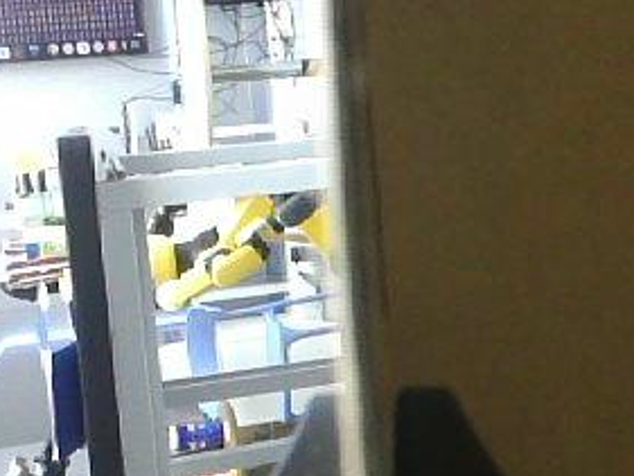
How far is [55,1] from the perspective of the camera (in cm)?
481.6

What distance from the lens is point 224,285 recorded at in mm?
3601

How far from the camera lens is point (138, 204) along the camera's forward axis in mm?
1794

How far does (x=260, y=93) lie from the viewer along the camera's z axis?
506.4 centimetres

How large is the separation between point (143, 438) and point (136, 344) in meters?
0.163

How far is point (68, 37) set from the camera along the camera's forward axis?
15.948 feet

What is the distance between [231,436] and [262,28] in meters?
1.741

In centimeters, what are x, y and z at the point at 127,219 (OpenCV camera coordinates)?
(-29.9, -3.0, 178.7)

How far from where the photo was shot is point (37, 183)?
2.545 meters

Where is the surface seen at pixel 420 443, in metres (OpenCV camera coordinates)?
(0.010, 0.019, 0.103)

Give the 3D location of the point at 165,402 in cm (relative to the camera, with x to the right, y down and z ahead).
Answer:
(-25.5, 27.8, 192.7)

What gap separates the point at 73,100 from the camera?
16.161ft

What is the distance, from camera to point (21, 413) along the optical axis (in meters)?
5.212

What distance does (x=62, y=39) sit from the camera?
15.946 feet
